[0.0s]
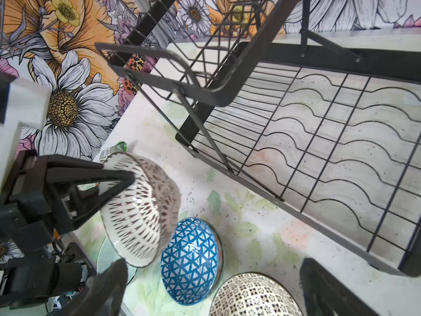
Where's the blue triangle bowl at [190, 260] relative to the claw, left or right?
left
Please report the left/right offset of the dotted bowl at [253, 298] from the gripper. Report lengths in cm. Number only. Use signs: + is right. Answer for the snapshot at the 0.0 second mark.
5.9
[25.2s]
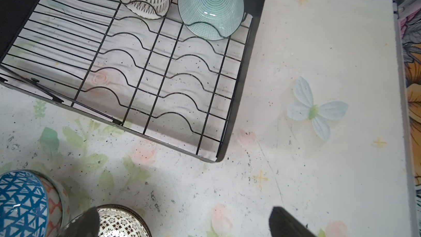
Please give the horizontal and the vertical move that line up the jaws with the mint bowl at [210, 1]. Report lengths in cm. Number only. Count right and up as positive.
[4.7, 11.9]
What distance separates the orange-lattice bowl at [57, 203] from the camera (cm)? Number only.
21.7
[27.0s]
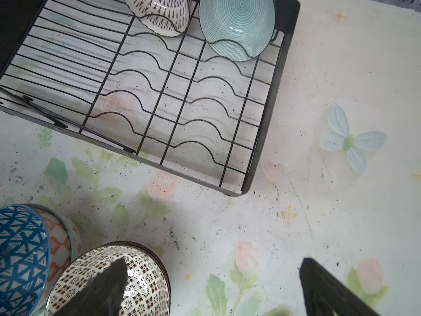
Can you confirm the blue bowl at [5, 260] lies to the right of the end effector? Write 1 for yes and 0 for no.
0
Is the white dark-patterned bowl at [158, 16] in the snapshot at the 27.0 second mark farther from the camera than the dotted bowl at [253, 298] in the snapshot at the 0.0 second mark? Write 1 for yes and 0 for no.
1
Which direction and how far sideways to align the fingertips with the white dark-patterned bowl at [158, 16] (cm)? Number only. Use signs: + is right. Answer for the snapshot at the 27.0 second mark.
-9.0
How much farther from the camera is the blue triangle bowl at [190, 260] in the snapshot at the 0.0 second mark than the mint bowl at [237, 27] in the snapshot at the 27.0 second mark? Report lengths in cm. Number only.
4.7
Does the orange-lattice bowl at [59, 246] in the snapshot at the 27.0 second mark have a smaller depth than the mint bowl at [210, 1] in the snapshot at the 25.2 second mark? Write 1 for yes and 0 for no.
1
